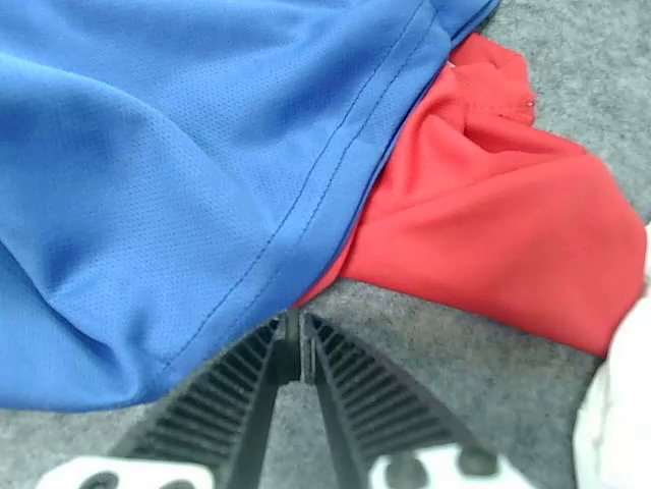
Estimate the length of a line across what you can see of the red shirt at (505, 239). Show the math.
Actual size ≈ 8.9 cm
Edge pixels: (385, 167), (625, 311)
Apparent size = √((625 - 385)² + (311 - 167)²) = 280 px
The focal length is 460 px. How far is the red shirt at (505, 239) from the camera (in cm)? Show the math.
Depth = focal length × actual size / apparent size = 460 × 8.9 / 280 = 14.6 cm
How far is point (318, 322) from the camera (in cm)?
12.6
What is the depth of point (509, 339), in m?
0.157
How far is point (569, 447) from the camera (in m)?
0.149
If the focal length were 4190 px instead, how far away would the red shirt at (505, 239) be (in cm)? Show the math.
Depth = focal length × actual size / apparent size = 4190 × 8.9 / 280 = 133.2 cm
